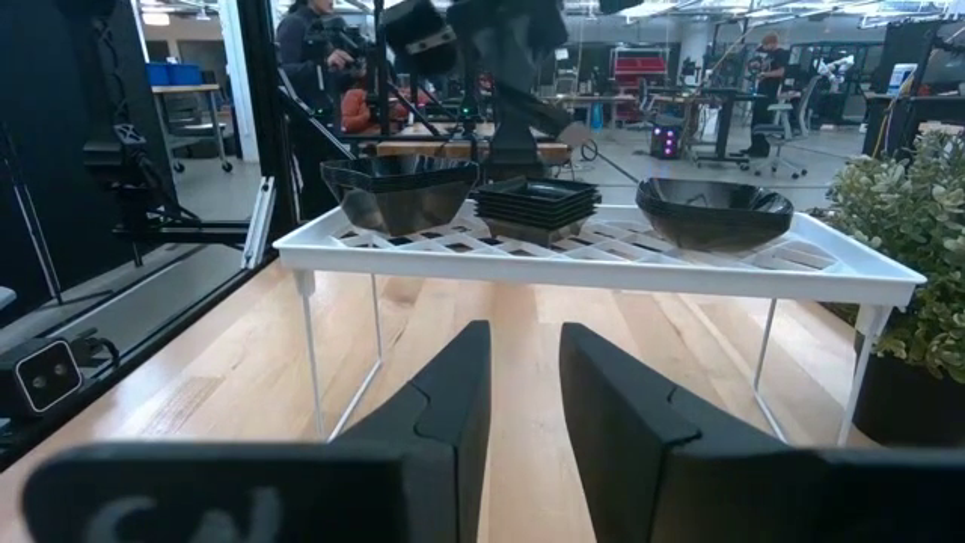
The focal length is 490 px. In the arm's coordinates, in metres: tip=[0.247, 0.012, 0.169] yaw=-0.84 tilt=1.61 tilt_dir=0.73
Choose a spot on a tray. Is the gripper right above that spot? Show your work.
Tray: at (603, 249)
Spot straight below the gripper: below the image
Gap right in the image ≈ 0.063 m
Gap up in the image ≈ 0.193 m
Image right, in the arm's axes = (cos(yaw), sin(yaw)) = (cos(-0.84), sin(-0.84)) = (0.667, -0.745)
Image up, in the arm's axes = (-sin(yaw), cos(yaw)) = (0.745, 0.667)
Move = gap right × image right + gap up × image up = 0.063 × (0.667, -0.745) + 0.193 × (0.745, 0.667) = (0.186, 0.082) m
Goal = tip + move = (0.247, 0.012) + (0.186, 0.082) = (0.433, 0.094) m
Length of the move = √(0.186² + 0.082²) = 0.203 m
Lined up (within 0.02 m)? 0.203 ≥ 0.02, so no
